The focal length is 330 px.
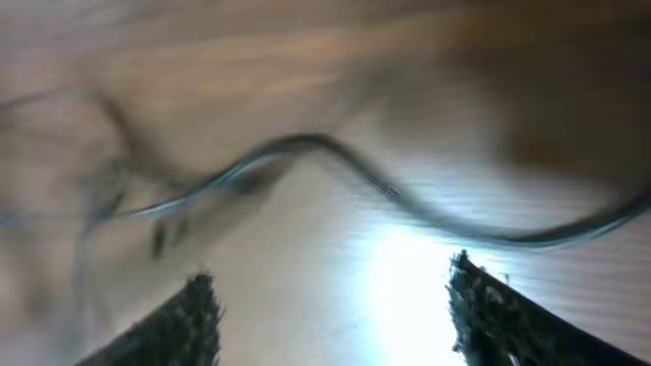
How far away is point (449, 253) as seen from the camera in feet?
0.47

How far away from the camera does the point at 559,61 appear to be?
109 millimetres

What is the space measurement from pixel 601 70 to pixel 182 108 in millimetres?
200

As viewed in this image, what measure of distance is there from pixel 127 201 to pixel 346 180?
19.1cm

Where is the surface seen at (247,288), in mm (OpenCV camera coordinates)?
(-48, 68, 210)

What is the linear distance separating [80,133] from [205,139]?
145mm

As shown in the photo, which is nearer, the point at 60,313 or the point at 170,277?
the point at 170,277

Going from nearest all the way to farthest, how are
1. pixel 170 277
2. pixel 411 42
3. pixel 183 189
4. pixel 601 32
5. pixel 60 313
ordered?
pixel 601 32 < pixel 411 42 < pixel 183 189 < pixel 170 277 < pixel 60 313

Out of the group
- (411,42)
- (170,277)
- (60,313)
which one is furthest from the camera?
(60,313)

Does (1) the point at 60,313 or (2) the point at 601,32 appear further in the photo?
(1) the point at 60,313

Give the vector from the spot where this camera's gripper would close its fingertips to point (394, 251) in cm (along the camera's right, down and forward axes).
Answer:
(3.4, -0.2, 6.0)

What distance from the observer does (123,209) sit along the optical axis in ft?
0.86

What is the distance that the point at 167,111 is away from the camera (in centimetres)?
20.9

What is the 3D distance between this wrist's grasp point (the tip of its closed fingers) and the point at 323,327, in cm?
10.3

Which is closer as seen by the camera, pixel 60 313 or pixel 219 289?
pixel 219 289

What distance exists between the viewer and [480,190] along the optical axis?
0.427 feet

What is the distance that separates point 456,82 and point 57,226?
0.39 meters

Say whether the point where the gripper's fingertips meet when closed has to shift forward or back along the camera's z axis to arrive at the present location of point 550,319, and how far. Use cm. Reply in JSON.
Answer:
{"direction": "back", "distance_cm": 3.5}

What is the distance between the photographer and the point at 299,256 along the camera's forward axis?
0.600ft

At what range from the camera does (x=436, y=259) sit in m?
0.14

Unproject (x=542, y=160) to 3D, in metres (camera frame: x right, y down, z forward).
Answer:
(0.079, -0.008, 0.118)

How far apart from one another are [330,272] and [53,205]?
1.010 ft

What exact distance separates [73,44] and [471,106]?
27.8 centimetres

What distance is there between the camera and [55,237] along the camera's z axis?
0.34 m

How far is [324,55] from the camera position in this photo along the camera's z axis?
149 millimetres

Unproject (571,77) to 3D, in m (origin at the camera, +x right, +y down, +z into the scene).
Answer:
(0.083, -0.035, 0.109)

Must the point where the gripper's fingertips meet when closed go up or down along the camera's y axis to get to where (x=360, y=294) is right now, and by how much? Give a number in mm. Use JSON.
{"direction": "down", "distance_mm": 23}
